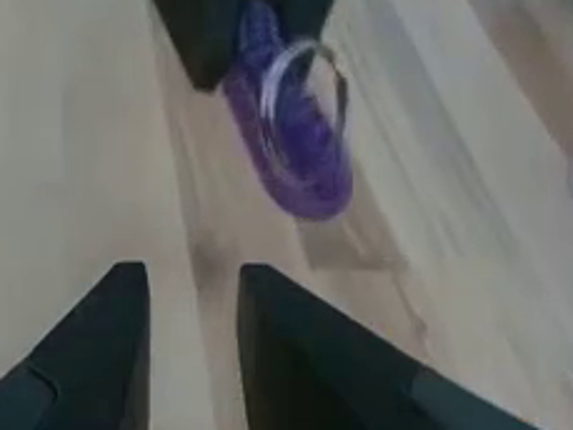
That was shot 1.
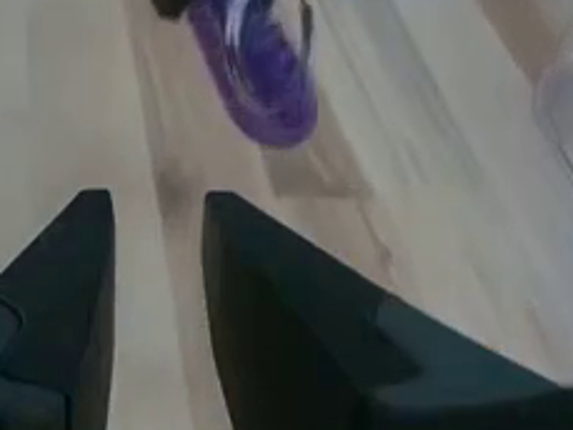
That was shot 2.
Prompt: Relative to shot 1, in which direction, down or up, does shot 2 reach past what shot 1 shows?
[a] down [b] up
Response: [a]

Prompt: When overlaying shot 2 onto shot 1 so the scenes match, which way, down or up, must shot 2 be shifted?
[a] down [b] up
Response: [a]

